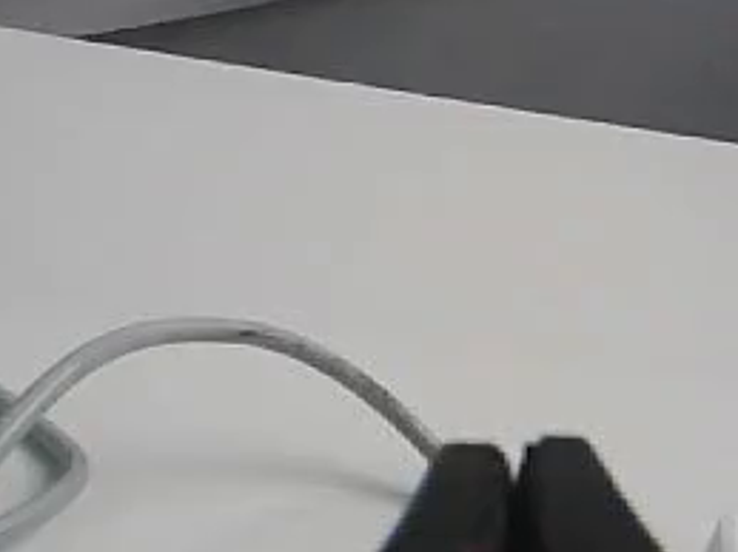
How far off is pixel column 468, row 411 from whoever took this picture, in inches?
About 18.8 inches
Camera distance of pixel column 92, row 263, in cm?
About 51.6 centimeters
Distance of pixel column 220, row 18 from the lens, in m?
About 0.923 meters
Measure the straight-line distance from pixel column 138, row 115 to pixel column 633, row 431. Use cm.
About 26.7 centimeters
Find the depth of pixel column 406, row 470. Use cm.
About 44.6 centimeters
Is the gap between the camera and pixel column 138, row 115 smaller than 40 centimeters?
No
